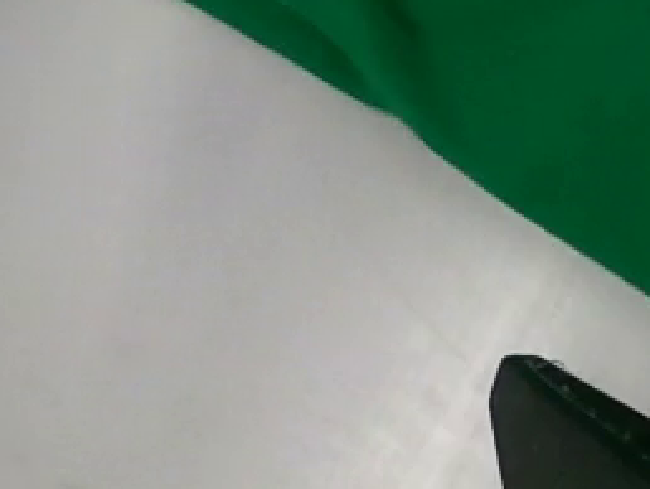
is point (18, 286) more distant from the lens than point (444, 243)

Yes

If I'm looking through this camera, how far away is point (76, 137), in inches? Leave out the unit.

15.3

I'd like to know the distance between point (18, 286) and point (162, 177). [inches] Leave out the unit.

3.2

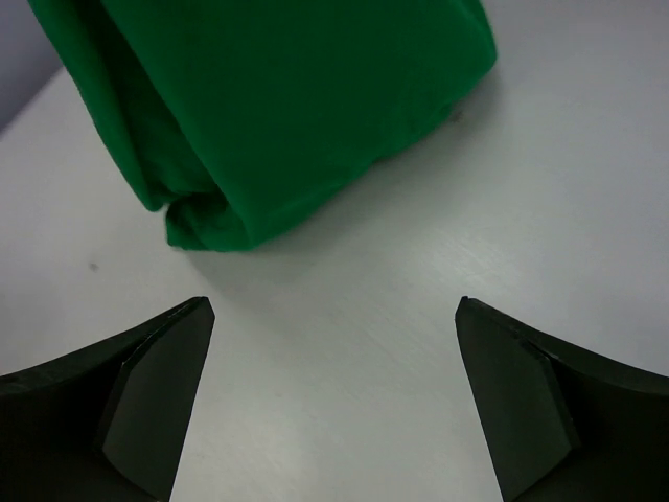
If I'm looking through this camera, how far away is point (224, 44), in inches? Leave out the unit.

8.3

I'd like to know the distance between point (415, 27) and point (344, 439). [inches] Leave out the unit.

10.2

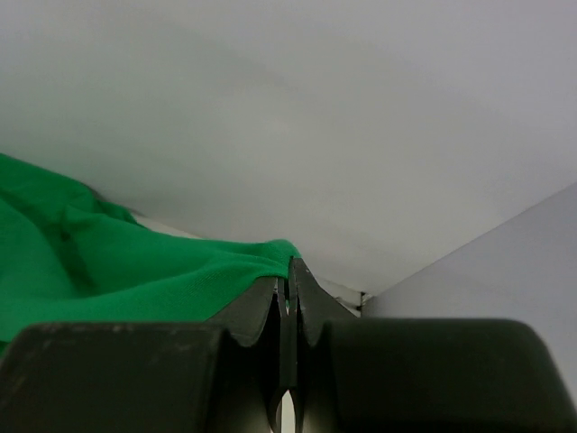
If I'm looking through this camera, how far away is point (473, 68), in inches? Leave out the unit.

9.5

I'd like to know the distance between point (544, 15) and point (526, 147). [inches] Leave out the unit.

4.1

